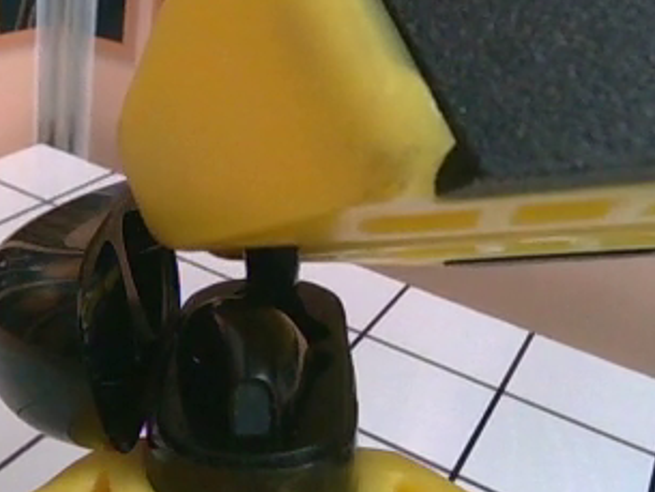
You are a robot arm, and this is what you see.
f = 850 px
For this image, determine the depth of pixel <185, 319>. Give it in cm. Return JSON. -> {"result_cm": 8.5}
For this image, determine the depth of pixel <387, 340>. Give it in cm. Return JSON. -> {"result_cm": 61.8}
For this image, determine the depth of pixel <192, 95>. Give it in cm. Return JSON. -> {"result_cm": 7.7}
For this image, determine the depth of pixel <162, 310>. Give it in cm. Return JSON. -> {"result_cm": 9.6}
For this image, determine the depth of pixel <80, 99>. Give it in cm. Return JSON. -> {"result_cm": 84.1}
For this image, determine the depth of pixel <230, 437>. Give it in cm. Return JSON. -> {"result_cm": 7.9}
